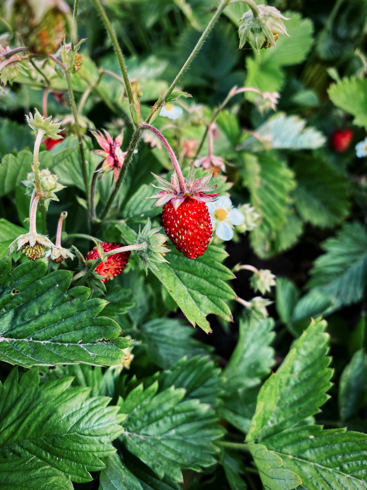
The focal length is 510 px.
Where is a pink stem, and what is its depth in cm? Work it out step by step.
Pixel: (170, 154)
Endpoints: (145, 122), (185, 191)
Size in the image = √((185 - 145)² + (191 - 122)²) = 80 px
Real size ≈ 1.8 cm
Depth = focal length · real size / size in the image = 510 · 1.8 / 80 = 11.5 cm
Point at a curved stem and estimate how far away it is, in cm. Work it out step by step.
Pixel: (78, 134)
Endpoints: (66, 69), (88, 206)
Size in the image = √((88 - 66)² + (206 - 69)²) = 139 px
Real size ≈ 3.5 cm
Depth = focal length · real size / size in the image = 510 · 3.5 / 139 = 12.8 cm
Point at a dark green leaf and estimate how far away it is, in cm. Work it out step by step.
Pixel: (169, 430)
Endpoints: (119, 401), (214, 459)
Size in the image = √((214 - 119)² + (459 - 401)²) = 111 px
Real size ≈ 3.1 cm
Depth = focal length · real size / size in the image = 510 · 3.1 / 111 = 14.2 cm
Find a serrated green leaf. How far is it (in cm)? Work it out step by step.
Pixel: (294, 386)
Endpoints: (261, 440), (325, 322)
Size in the image = √((325 - 261)² + (440 - 322)²) = 134 px
Real size ≈ 3.9 cm
Depth = focal length · real size / size in the image = 510 · 3.9 / 134 = 14.8 cm
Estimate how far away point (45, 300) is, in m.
0.123
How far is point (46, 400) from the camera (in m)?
0.127
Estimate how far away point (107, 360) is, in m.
0.117
